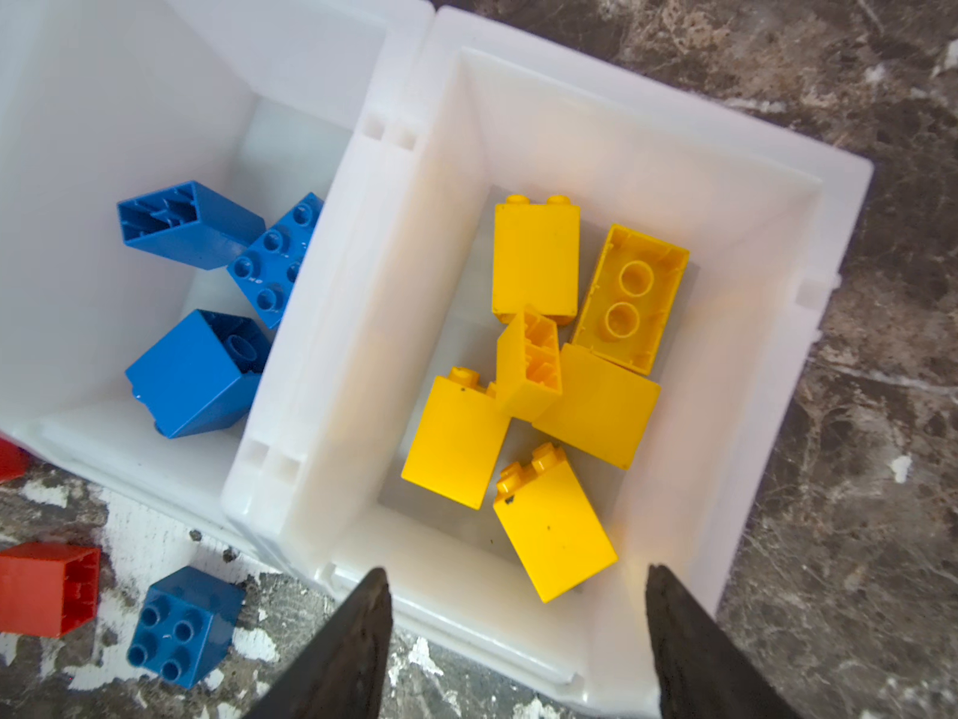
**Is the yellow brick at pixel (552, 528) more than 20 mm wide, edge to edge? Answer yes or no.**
Yes

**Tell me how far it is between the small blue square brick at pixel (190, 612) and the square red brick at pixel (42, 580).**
74 mm

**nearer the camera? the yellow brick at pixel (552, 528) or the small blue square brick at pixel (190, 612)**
The yellow brick

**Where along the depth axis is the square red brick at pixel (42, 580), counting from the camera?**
180 mm

